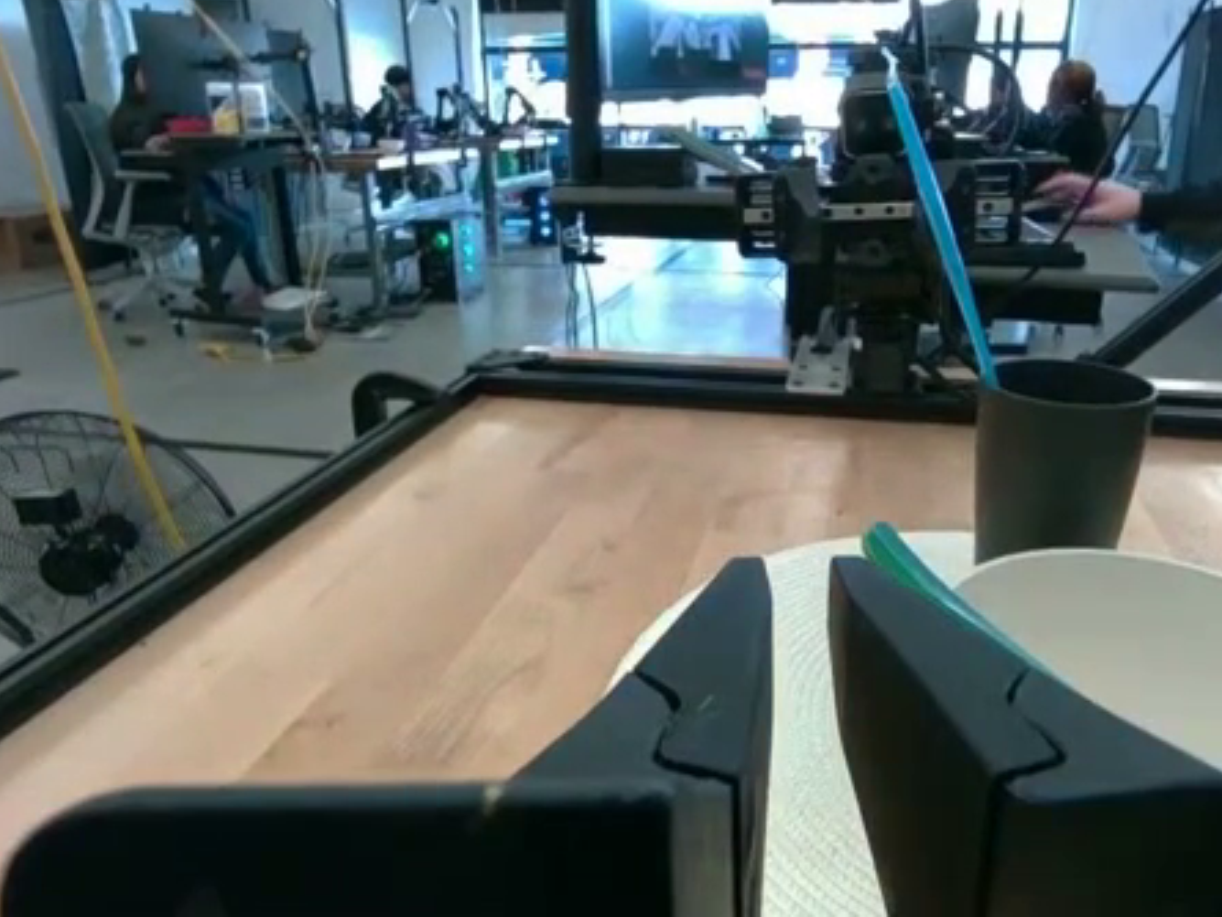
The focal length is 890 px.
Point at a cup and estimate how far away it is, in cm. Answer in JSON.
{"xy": [1064, 421], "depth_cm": 37.2}
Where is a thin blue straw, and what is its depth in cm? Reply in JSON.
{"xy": [929, 190], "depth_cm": 51.4}
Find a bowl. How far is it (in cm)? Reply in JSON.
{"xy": [1173, 641], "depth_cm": 35.1}
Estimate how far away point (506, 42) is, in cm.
505.2
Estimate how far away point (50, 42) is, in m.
4.744
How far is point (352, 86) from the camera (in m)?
5.010
